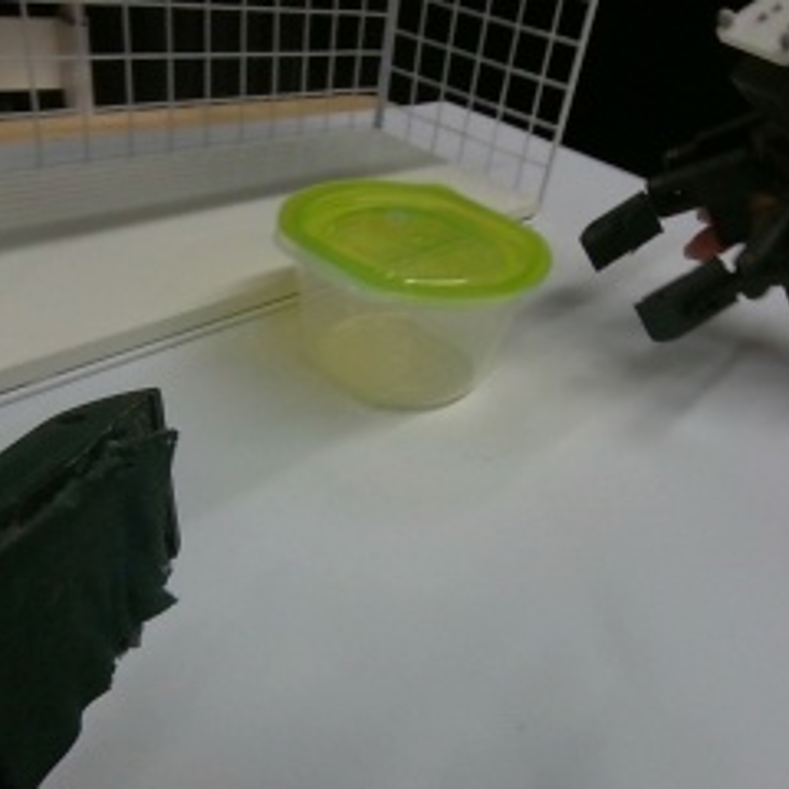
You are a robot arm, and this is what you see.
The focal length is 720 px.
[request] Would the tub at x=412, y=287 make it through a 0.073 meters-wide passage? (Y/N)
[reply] N.
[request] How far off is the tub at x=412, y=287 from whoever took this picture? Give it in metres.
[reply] About 0.243 meters.
